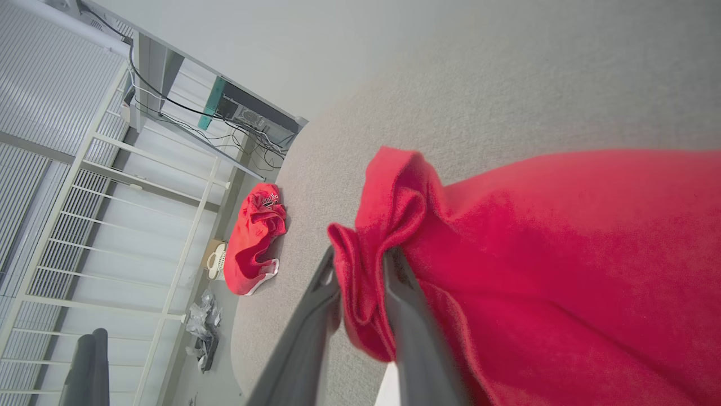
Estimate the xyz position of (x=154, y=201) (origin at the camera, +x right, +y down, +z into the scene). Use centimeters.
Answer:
(-155.3, -17.8, 206.8)

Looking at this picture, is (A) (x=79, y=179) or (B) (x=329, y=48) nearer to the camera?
(B) (x=329, y=48)

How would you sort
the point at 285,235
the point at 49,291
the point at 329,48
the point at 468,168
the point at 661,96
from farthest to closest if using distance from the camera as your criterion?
the point at 49,291
the point at 329,48
the point at 285,235
the point at 468,168
the point at 661,96

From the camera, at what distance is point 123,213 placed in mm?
1961

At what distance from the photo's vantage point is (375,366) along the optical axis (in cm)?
18.0

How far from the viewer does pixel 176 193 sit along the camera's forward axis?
2.15 meters

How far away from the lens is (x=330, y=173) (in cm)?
32.5

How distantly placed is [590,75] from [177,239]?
254.8 cm

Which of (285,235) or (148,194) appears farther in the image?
(148,194)

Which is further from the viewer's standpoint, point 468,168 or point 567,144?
point 468,168

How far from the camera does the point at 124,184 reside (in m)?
1.96

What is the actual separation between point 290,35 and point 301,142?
1.163 ft

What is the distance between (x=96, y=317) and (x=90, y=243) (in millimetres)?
517

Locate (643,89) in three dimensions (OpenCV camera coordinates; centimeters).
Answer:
(11.8, -5.6, 10.9)

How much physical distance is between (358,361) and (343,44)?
691 mm

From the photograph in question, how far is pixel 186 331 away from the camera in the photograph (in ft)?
6.84

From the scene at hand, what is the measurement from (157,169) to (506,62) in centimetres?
252.7

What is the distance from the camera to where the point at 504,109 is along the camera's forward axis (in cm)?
16.1

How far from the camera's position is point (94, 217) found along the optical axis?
185.4 cm

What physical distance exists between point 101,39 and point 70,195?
1415mm

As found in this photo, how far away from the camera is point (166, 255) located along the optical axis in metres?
2.11

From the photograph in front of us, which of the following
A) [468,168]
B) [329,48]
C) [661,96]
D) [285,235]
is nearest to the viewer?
[661,96]

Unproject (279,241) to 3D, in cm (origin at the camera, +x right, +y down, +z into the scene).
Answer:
(-11.3, 2.3, 38.5)
